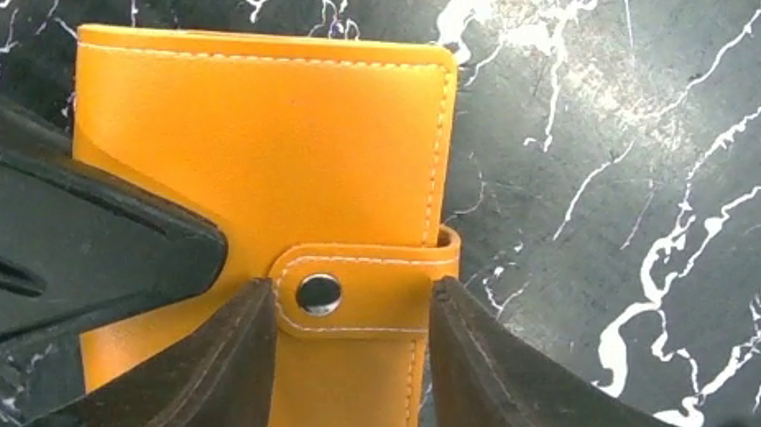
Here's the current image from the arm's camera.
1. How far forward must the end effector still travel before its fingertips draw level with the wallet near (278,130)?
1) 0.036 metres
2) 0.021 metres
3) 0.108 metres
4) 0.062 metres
2) 0.021 metres
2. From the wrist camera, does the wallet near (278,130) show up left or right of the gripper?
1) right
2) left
2) left
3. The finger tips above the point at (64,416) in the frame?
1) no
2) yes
2) yes
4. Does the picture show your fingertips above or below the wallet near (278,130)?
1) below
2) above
1) below
